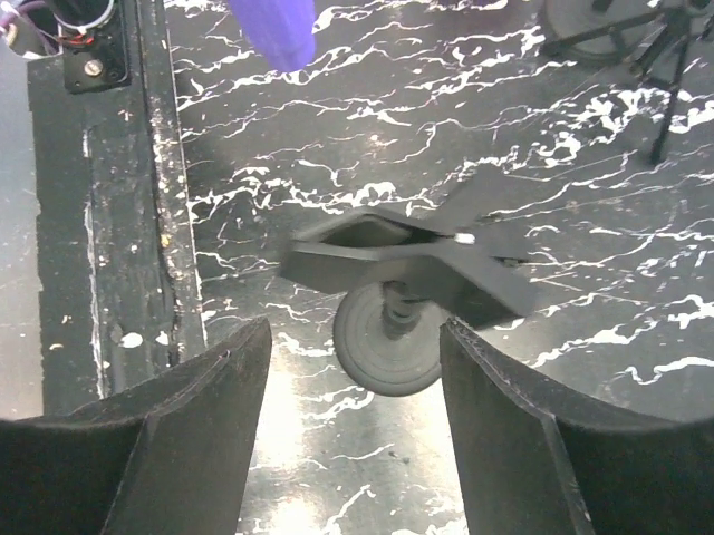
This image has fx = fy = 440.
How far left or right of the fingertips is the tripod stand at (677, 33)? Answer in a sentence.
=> The TCP must translate sideways to align with the tripod stand at (677, 33), by 27.7 centimeters to the right.
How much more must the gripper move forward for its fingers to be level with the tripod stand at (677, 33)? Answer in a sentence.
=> In the pointing direction, the distance still to close between the jaws and the tripod stand at (677, 33) is 31.7 centimeters.
